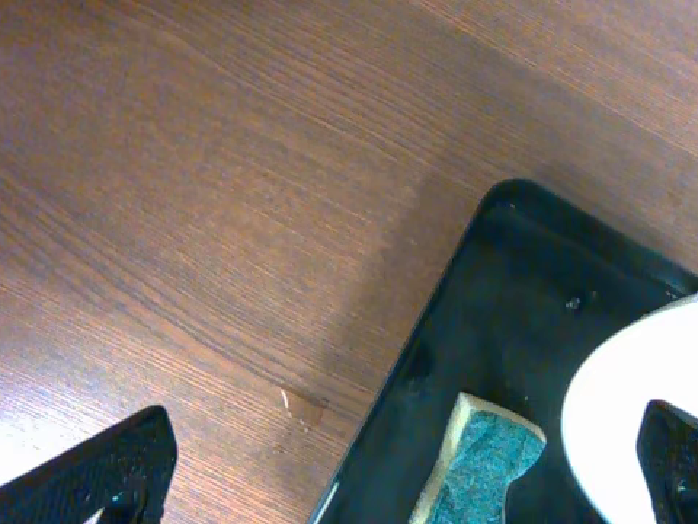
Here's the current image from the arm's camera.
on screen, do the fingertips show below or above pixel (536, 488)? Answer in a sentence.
In the frame, the fingertips are above pixel (536, 488).

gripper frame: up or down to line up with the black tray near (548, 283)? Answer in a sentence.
You'd move down.

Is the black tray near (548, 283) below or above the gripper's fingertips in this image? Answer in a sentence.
In the image, the black tray near (548, 283) is above the gripper's fingertips.

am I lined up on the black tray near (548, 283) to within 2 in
nope

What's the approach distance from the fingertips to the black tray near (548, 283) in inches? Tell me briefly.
The black tray near (548, 283): 8.0 in.

